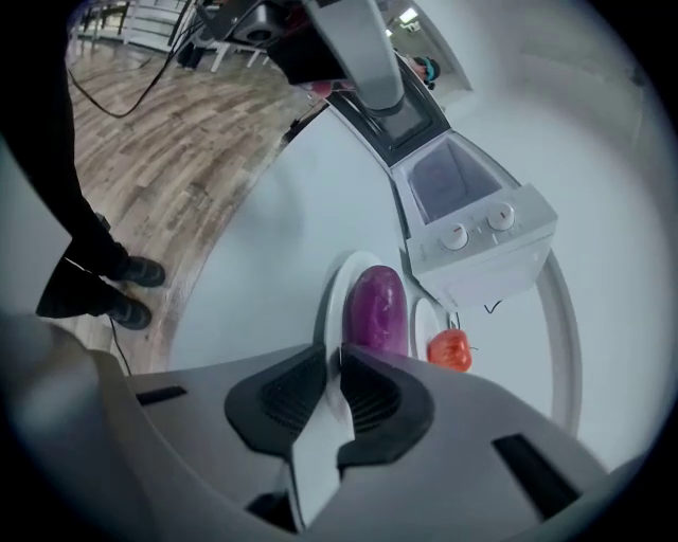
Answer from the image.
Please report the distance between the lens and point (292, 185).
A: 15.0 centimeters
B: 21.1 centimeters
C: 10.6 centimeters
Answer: A: 15.0 centimeters
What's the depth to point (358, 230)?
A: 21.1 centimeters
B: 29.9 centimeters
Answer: A: 21.1 centimeters
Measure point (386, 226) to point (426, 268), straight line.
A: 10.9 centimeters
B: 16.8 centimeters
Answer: A: 10.9 centimeters
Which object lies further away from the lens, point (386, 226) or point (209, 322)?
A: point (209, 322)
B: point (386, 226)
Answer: B: point (386, 226)
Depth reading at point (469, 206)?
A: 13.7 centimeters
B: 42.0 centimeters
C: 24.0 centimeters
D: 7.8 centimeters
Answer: C: 24.0 centimeters
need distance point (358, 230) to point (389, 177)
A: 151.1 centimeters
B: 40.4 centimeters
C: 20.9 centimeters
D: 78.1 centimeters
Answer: B: 40.4 centimeters
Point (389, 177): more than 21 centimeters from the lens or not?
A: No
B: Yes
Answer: B: Yes
